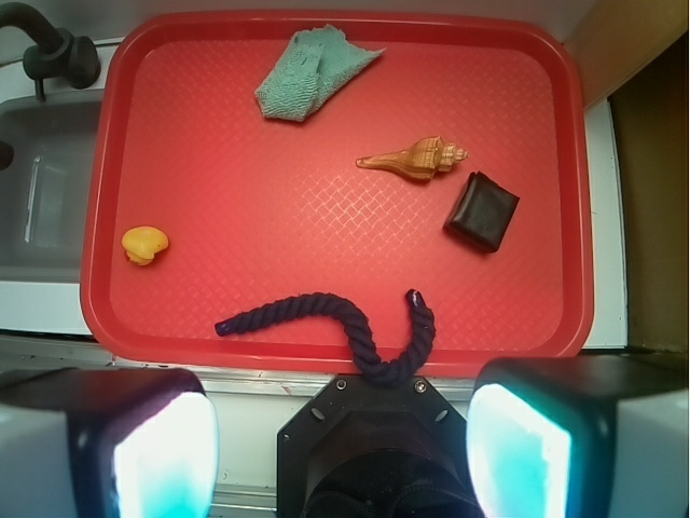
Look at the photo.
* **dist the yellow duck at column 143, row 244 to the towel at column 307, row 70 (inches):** 8
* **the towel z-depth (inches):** 12
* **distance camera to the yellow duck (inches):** 11
